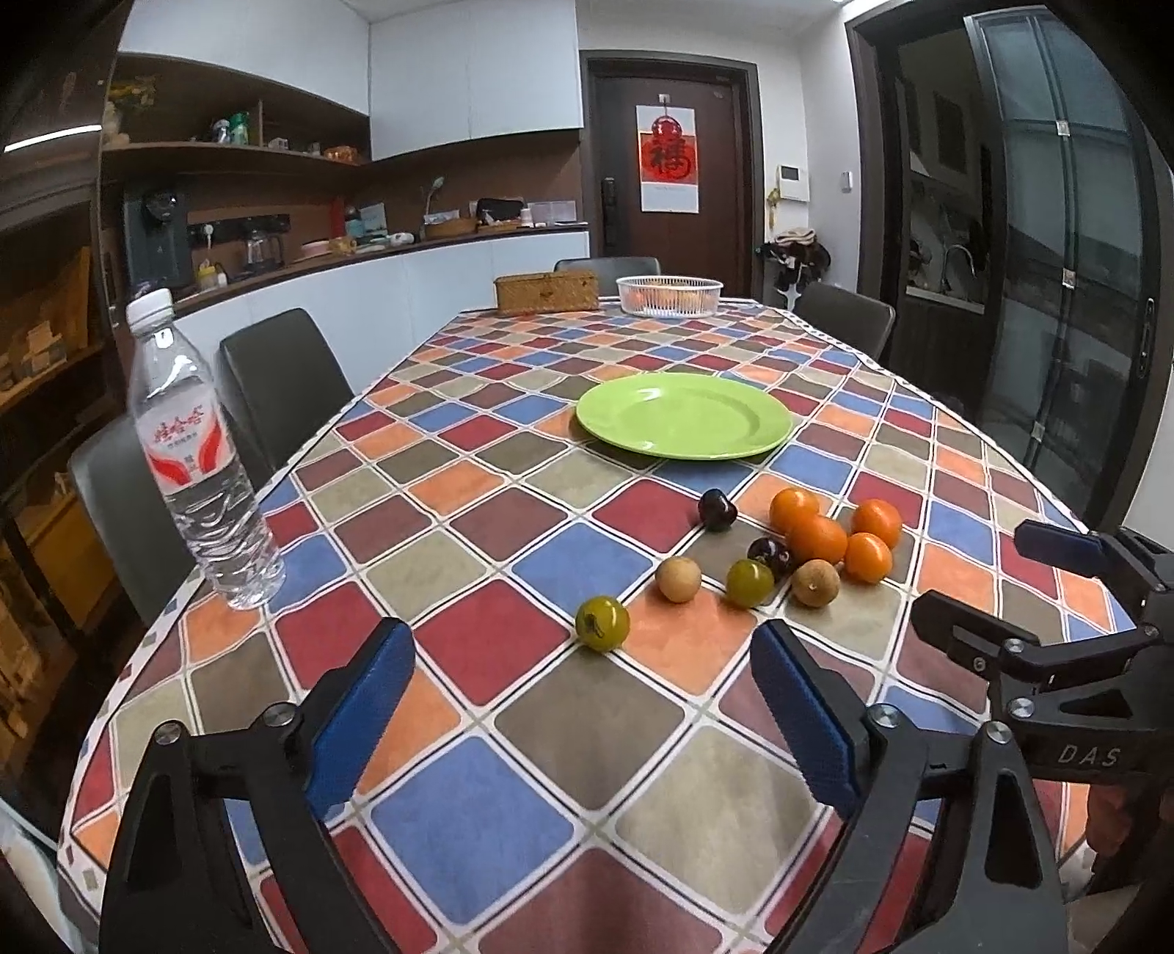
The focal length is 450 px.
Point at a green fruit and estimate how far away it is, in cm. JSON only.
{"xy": [602, 622], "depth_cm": 21.8}
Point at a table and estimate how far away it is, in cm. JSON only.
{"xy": [469, 830], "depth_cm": 14.7}
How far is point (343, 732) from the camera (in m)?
0.072
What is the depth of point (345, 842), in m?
0.133
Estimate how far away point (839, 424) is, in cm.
45.2
